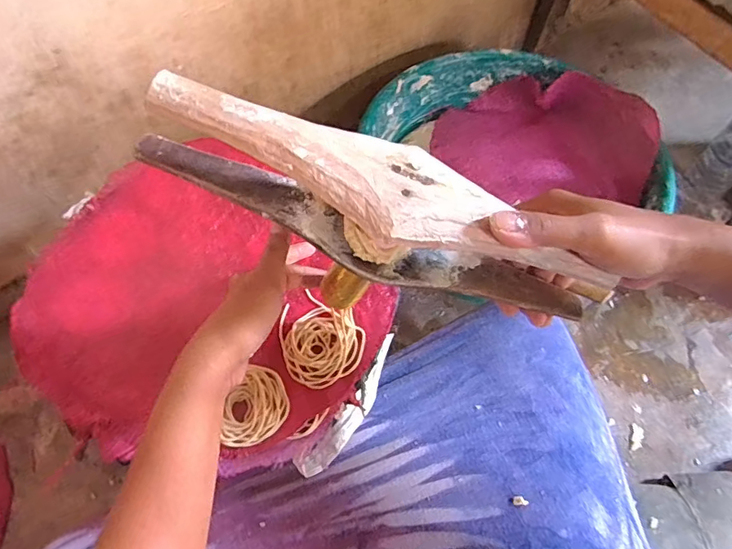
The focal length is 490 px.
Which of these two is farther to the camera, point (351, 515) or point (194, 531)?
point (351, 515)

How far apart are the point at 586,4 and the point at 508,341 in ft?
3.08

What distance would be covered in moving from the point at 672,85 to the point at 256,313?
1.11 meters

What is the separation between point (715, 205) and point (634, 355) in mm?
255

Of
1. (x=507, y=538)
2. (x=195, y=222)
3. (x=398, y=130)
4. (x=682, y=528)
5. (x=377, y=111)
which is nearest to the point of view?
(x=507, y=538)

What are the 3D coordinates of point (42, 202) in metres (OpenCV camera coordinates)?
(-0.424, -0.095, 0.647)

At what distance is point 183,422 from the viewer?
12.33 inches

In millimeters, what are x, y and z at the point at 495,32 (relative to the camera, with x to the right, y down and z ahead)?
(249, -466, 952)

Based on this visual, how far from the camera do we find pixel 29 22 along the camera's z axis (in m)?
0.50

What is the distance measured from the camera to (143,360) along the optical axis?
44.6cm

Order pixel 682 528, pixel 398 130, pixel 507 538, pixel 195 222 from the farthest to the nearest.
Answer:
pixel 398 130 → pixel 682 528 → pixel 195 222 → pixel 507 538

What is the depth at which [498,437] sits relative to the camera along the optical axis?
0.48m

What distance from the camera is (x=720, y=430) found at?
688 millimetres

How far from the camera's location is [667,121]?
3.342 feet

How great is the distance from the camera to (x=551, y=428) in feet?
1.56

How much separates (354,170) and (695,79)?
1108 millimetres

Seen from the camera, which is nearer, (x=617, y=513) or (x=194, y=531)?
(x=194, y=531)

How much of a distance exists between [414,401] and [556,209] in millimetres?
256

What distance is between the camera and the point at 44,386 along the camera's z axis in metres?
0.43

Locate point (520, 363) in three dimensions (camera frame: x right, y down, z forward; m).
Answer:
(0.158, 0.091, 0.506)

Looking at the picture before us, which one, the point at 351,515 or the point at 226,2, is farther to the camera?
the point at 226,2

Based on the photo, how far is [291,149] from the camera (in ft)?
0.90

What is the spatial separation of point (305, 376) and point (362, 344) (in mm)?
59
